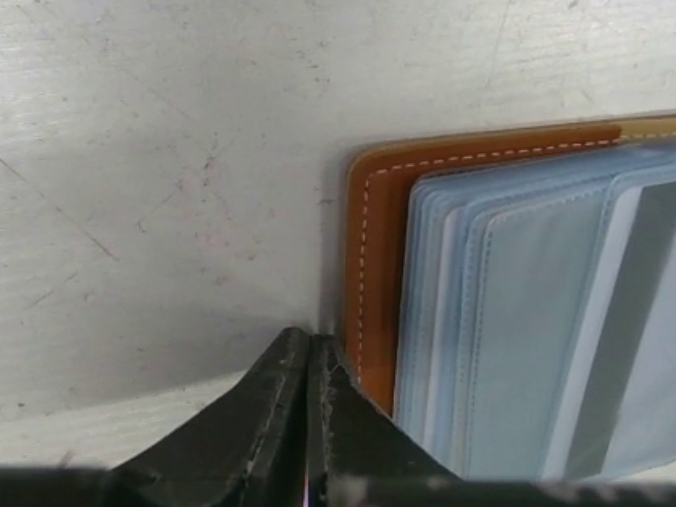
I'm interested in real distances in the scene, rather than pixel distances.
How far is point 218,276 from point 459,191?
0.049 m

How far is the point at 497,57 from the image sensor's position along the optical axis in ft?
0.420

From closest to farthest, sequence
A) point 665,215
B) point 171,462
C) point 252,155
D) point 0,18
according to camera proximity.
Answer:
1. point 171,462
2. point 0,18
3. point 252,155
4. point 665,215

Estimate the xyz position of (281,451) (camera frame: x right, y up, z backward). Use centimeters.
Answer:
(-0.7, -2.4, -8.3)

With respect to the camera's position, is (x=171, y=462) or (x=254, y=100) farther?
(x=254, y=100)

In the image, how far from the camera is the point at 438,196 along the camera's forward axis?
13.3 centimetres

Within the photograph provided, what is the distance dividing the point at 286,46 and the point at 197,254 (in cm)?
4.2

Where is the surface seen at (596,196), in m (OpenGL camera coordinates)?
(0.051, 0.011, -0.137)

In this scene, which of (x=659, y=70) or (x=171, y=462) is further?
(x=659, y=70)

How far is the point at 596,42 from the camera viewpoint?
0.433 feet

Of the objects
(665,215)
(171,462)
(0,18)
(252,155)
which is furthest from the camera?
(665,215)

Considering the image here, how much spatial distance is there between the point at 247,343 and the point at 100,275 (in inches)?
1.35

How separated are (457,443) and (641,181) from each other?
0.070 m

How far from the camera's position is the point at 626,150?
0.477 feet

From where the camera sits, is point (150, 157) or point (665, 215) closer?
point (150, 157)

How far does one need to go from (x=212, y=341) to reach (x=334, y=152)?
0.155ft

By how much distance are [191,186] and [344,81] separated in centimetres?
3.3

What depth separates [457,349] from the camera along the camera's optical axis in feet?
0.487

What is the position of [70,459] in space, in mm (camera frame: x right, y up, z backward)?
(-59, -45, -151)

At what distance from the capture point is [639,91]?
14.0cm

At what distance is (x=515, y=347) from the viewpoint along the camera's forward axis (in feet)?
0.493

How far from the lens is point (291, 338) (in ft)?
0.443

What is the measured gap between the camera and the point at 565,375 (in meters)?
0.159
